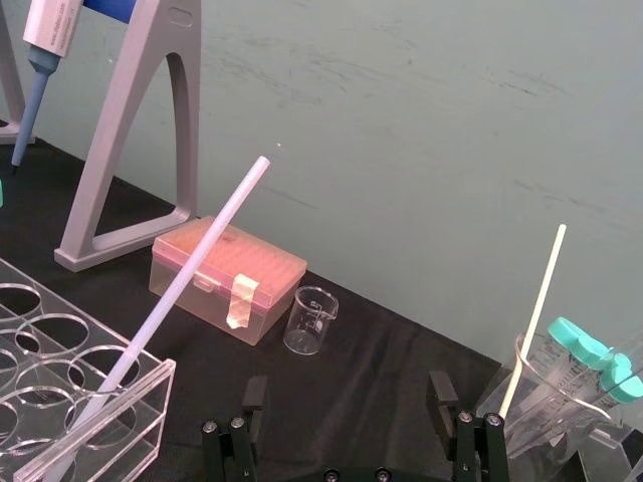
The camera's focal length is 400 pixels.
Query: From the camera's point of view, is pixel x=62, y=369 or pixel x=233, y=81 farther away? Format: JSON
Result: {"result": "pixel x=233, y=81"}
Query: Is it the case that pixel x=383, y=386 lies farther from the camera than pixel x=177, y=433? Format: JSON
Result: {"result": true}
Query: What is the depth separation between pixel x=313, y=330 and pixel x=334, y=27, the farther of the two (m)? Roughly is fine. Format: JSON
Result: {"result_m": 0.31}
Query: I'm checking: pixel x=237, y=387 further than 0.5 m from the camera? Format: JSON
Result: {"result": false}
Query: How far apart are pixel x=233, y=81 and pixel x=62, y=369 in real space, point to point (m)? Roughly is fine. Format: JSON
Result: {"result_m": 0.64}
